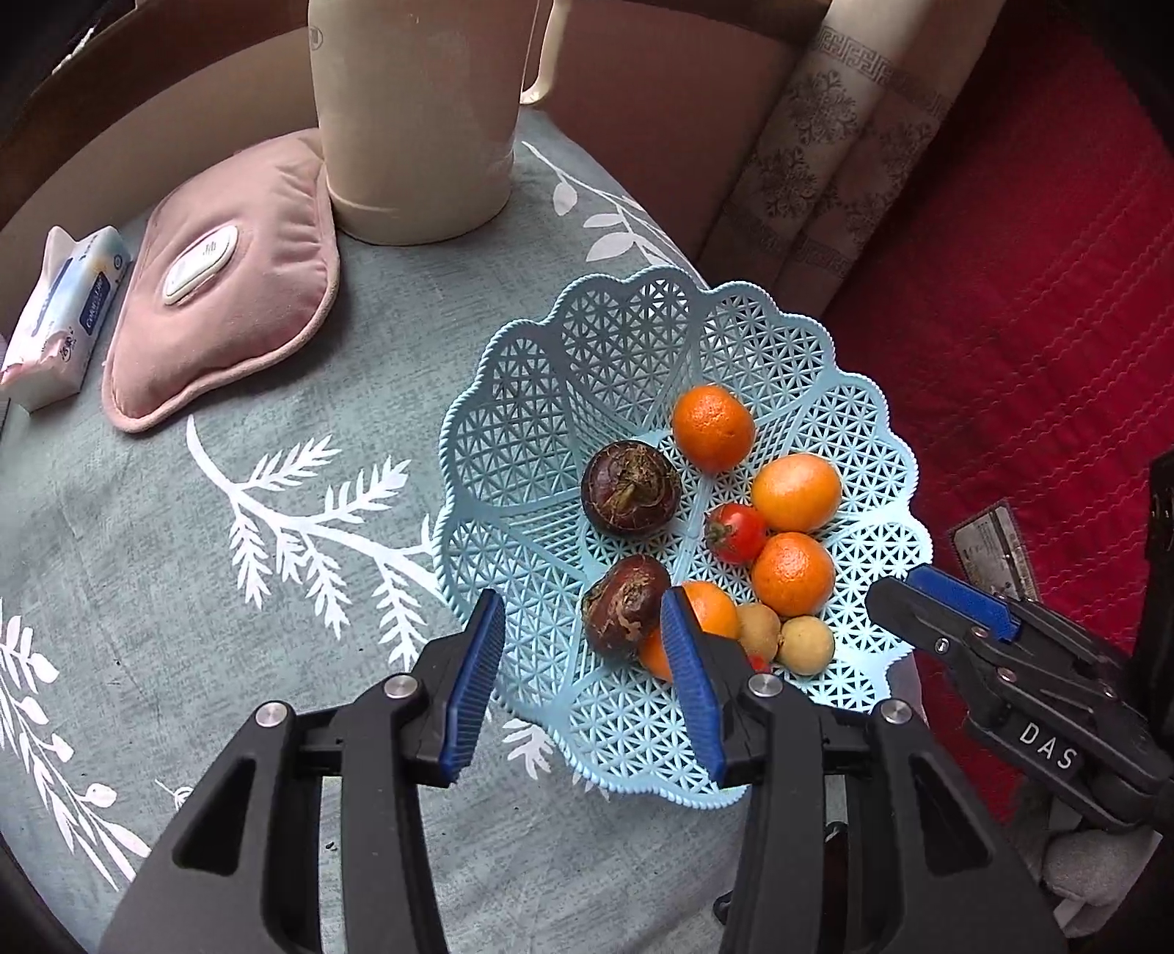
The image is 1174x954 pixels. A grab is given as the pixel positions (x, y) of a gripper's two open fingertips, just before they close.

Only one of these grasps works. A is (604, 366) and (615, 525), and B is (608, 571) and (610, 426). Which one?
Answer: B

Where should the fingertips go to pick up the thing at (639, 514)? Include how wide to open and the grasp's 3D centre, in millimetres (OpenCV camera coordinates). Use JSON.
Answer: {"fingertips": [[573, 445], [674, 547]], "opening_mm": 63, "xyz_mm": [18, 5, 196]}

